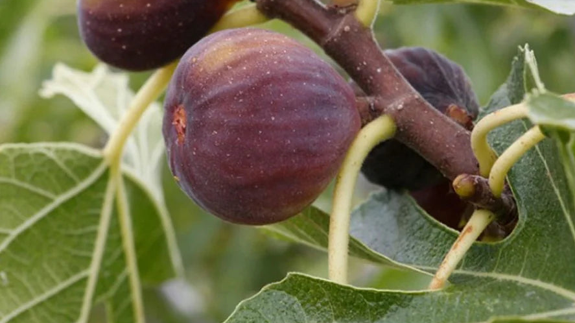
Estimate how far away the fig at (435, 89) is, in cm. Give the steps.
Edge pixels: (434, 51), (404, 192)
Actual span ~ 3.3 cm
Apparent span = sqrt((434 - 404)**2 + (192 - 51)**2) = 144 px
Focal length ~ 2300 px
Distance = focal length * actual span / apparent span = 2300 * 3.3 / 144 = 52.7 cm
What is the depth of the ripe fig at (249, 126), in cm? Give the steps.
Edge pixels: (162, 126), (360, 126)
Actual span ~ 4.1 cm
Apparent span = 360 - 162 = 198 px
Distance = focal length * actual span / apparent span = 2300 * 4.1 / 198 = 47.6 cm
